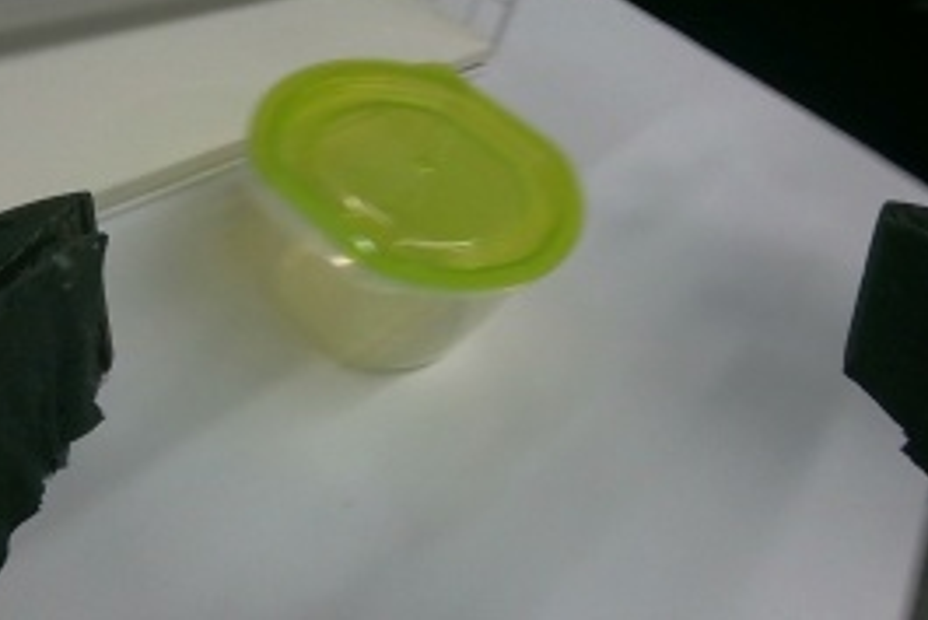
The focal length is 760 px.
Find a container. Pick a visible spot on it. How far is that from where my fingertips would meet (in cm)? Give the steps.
Where the fingertips would meet: at (471, 250), depth ≈ 11.4 cm
Container: at (414, 190), depth ≈ 23.0 cm
Ahead = object depth - fingertip depth = 23.0 - 11.4 = 11.6 cm
Right of the fingertips ≈ -0.7 cm
Down from the fingertips ≈ -1.0 cm
Straight-line distance = √(ahead² + right² + down²) = √(11.6² + (-0.7)² + (-1.0)²) = 11.7 cm
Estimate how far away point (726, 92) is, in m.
0.500
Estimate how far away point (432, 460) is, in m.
0.230
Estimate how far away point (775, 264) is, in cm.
36.5
